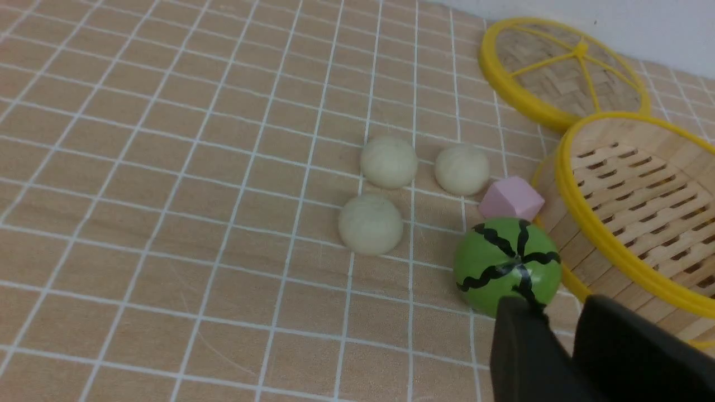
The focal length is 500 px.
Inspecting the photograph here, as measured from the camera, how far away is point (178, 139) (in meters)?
0.42

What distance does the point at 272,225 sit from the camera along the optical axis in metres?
0.39

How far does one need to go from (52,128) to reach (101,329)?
184 mm

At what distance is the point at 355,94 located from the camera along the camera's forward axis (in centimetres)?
51.9

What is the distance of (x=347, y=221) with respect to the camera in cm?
38.1

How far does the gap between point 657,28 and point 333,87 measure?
1.576 feet

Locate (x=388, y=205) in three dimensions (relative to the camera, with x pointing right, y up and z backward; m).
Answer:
(0.022, 0.001, -0.389)

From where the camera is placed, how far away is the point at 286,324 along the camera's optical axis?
0.34 meters

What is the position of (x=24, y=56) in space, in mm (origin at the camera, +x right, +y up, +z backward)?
(-294, 132, -443)

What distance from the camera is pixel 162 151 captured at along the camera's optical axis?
413 mm

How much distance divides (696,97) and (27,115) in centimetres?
78.3

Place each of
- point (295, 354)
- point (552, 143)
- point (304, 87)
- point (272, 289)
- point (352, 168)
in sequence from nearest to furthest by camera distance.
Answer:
point (295, 354) < point (272, 289) < point (352, 168) < point (304, 87) < point (552, 143)

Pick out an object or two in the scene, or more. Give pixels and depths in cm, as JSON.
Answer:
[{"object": "buns", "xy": [371, 223], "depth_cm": 37.4}, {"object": "watermelon ball", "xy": [508, 267], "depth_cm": 33.6}]

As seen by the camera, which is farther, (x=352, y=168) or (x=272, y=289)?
(x=352, y=168)

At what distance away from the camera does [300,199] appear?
415mm

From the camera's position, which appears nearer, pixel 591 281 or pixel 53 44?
pixel 591 281

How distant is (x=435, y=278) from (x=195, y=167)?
0.21 metres

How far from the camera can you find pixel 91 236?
35.0 centimetres
